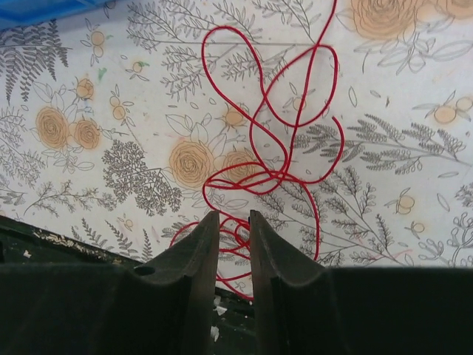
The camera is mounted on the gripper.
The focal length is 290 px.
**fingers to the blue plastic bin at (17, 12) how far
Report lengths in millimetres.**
~218mm

